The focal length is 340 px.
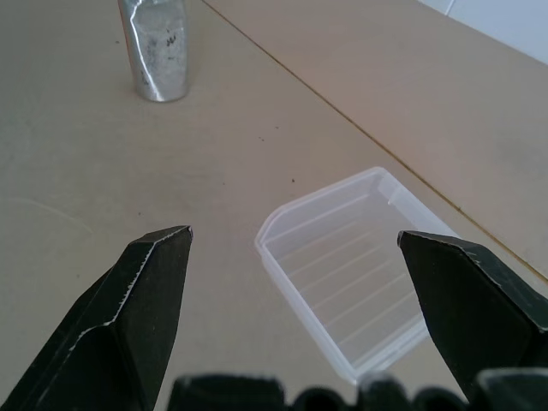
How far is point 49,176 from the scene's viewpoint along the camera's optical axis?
27.3cm

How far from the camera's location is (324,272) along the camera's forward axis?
0.795ft

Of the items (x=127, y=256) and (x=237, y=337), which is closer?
(x=127, y=256)

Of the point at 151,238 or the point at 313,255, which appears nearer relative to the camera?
the point at 151,238

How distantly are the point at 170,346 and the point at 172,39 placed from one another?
0.30m

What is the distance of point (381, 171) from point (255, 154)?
4.60 inches

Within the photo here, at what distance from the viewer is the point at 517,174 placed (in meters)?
0.35

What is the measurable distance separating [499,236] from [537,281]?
4.4cm

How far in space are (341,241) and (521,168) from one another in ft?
0.82

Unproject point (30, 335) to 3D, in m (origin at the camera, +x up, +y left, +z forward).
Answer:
(-0.077, 0.140, 0.195)

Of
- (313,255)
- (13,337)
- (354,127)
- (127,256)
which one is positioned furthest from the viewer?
(354,127)

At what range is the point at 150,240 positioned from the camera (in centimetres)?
8.0

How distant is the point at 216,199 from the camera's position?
27.8 centimetres

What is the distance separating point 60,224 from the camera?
0.25 metres

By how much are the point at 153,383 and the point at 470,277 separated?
0.07 m

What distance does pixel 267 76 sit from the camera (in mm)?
414

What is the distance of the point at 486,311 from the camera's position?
0.219 ft

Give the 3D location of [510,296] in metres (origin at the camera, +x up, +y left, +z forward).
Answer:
(-0.017, -0.045, 0.062)

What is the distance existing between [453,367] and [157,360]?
0.07 meters

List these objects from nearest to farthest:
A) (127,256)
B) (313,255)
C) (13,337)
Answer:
1. (127,256)
2. (13,337)
3. (313,255)

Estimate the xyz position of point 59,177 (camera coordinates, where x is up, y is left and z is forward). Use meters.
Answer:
(0.022, 0.171, 0.274)

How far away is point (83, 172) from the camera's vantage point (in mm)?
280
